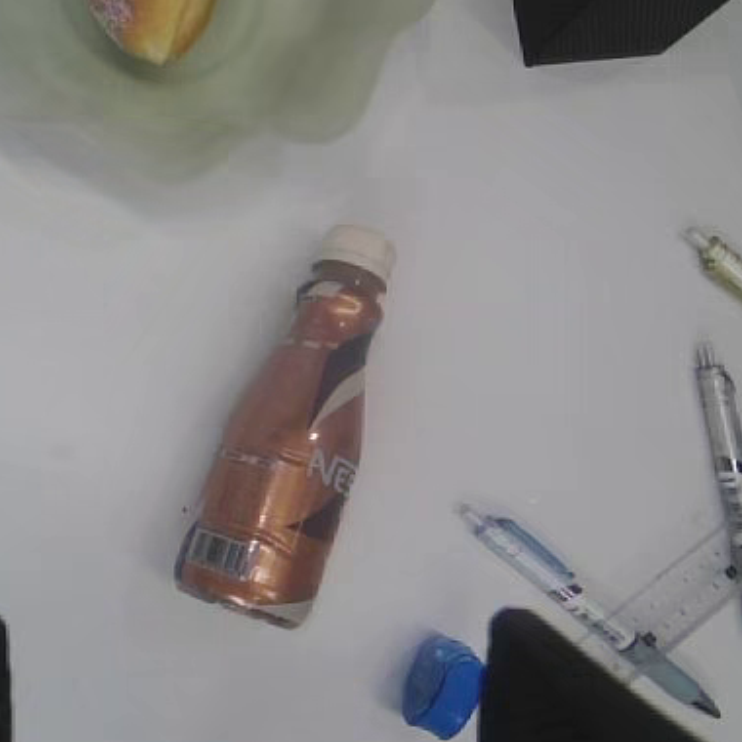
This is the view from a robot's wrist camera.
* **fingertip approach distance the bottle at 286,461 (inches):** 9.3
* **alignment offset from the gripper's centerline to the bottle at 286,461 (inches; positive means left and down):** (-0.7, 2.8)
